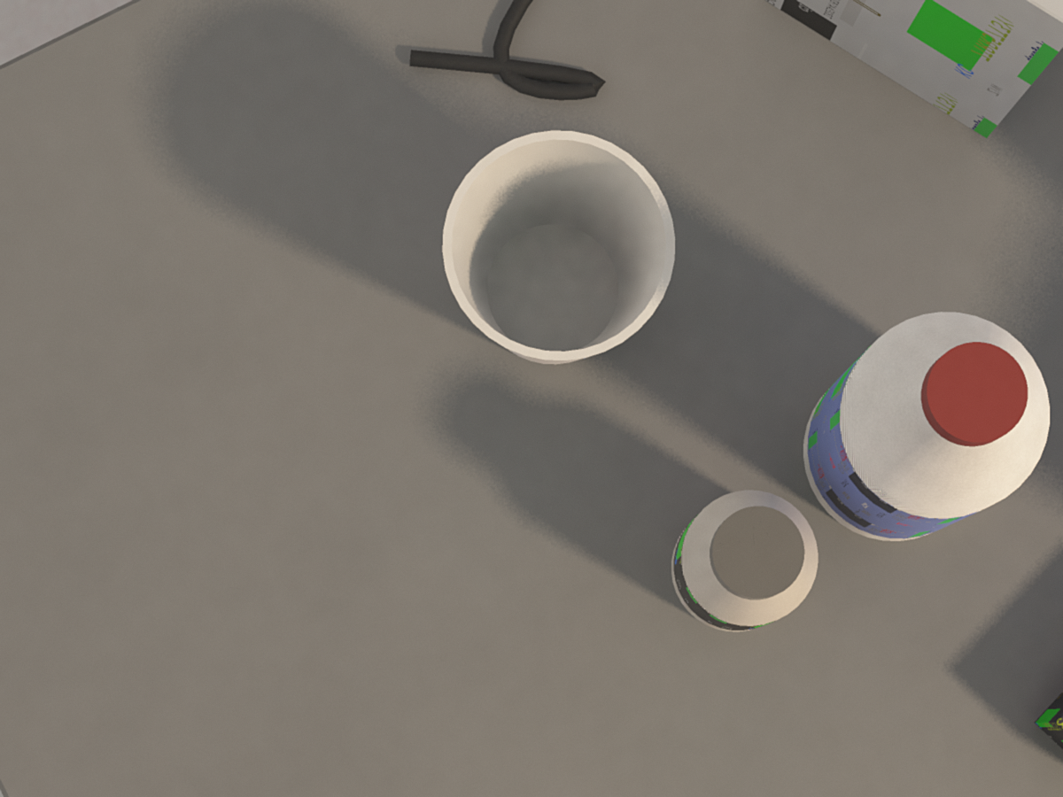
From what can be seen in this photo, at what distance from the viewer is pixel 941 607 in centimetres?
108.7

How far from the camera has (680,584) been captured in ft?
3.451

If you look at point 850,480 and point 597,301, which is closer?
point 850,480

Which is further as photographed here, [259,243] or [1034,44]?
[259,243]

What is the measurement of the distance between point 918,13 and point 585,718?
0.895 ft

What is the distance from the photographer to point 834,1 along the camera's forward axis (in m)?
1.059

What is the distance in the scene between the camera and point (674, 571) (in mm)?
1068

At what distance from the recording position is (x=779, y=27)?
1.109 meters

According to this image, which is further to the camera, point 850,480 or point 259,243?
point 259,243

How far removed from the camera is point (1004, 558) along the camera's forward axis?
108.9cm

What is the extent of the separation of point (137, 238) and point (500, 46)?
0.148m

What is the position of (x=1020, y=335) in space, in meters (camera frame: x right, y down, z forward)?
(0.175, -0.023, 1.098)

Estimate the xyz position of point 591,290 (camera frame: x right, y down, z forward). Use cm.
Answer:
(2.1, -3.8, 109.3)

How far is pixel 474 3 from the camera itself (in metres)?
1.109

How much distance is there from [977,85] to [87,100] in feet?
1.043

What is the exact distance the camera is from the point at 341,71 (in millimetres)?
1105

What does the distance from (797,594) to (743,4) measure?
9.04 inches

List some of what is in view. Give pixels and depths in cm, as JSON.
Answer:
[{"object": "cup", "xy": [558, 246], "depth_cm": 109.5}]
